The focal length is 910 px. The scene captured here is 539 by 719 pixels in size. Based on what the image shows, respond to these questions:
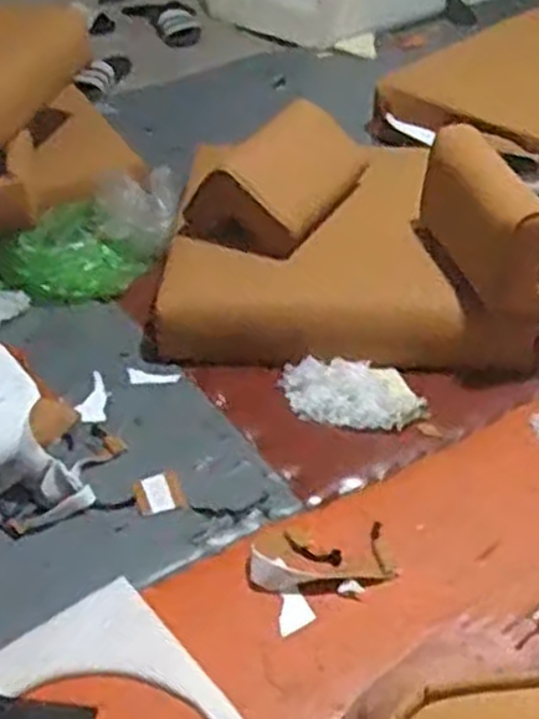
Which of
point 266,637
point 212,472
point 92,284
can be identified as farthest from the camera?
point 92,284

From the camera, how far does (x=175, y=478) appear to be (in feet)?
3.846

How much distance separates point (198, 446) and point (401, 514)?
282 millimetres

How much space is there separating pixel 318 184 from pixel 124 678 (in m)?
0.838

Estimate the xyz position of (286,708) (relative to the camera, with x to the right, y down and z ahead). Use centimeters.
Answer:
(1.7, 35.8, 95.3)

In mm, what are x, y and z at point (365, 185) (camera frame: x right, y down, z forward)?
(158, -287, 1498)

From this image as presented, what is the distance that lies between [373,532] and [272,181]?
1.940 ft

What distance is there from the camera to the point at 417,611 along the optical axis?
40.58 inches

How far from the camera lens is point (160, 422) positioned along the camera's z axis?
125.9cm

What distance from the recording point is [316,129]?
4.940 ft

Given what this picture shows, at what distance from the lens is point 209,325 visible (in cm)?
139.7

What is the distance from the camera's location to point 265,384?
133.8 cm

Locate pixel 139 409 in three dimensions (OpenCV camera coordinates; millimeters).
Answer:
(-183, 70, 1282)

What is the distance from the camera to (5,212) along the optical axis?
4.737 feet

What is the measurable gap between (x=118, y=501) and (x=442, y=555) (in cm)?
40.1

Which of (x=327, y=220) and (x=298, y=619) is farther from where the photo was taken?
(x=327, y=220)

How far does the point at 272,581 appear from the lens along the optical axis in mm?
1049

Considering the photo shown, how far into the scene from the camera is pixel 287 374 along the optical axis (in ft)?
4.340

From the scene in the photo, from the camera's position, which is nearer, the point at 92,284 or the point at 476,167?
the point at 476,167

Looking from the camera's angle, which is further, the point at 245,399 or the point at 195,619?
the point at 245,399

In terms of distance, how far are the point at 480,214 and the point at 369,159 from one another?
315mm

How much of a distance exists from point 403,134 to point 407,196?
1.873ft

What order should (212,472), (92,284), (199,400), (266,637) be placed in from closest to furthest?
(266,637) → (212,472) → (199,400) → (92,284)
